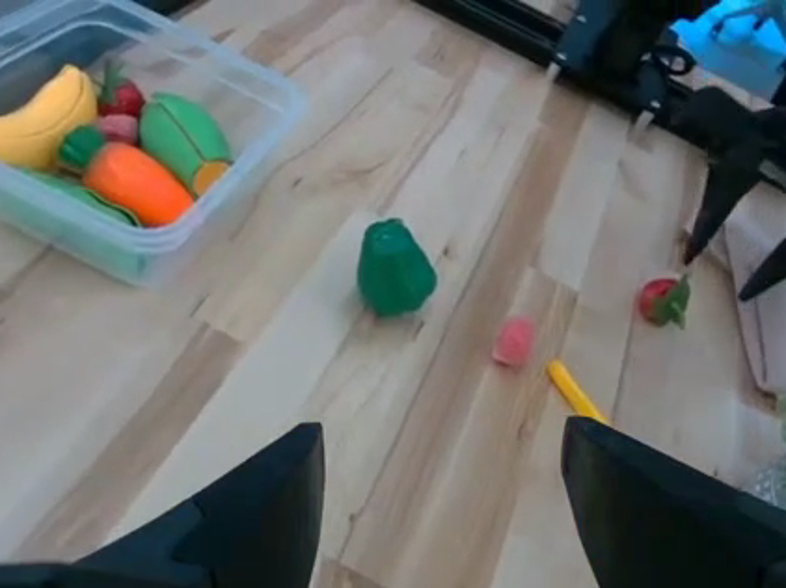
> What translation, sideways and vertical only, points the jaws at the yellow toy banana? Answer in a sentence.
You'd go 22.0 centimetres to the left and 4.8 centimetres up.
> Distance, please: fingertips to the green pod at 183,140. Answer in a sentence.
It measures 31.8 centimetres.
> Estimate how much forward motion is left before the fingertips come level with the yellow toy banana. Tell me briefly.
Still 26.1 centimetres.
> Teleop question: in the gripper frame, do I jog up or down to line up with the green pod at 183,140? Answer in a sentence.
To aim directly at the green pod at 183,140, the end effector must shift, in its own frame, up.
